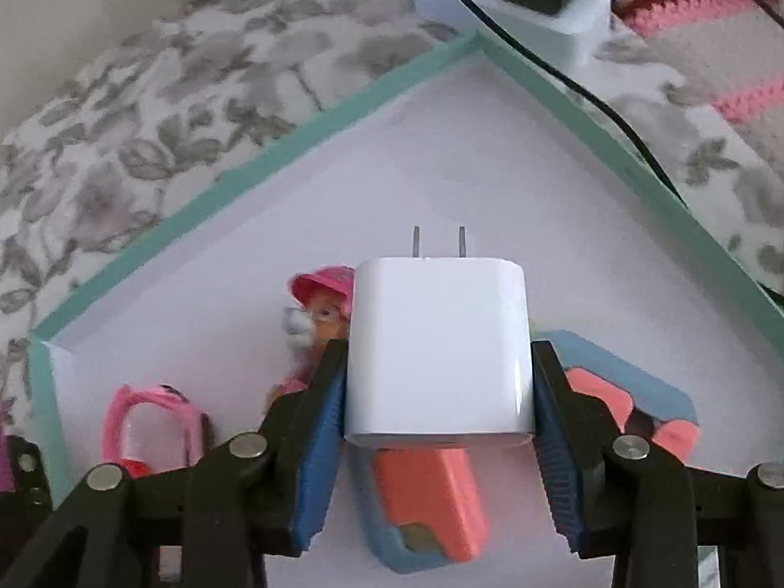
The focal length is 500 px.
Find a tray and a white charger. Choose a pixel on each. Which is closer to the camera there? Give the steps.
Tray: at (462, 137), depth ≈ 23.2 cm
White charger: at (439, 336), depth ≈ 10.5 cm
Depths: 10.5 < 23.2
Closer: white charger
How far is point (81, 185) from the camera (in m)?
0.28
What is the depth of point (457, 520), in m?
0.13
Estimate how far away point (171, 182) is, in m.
0.26
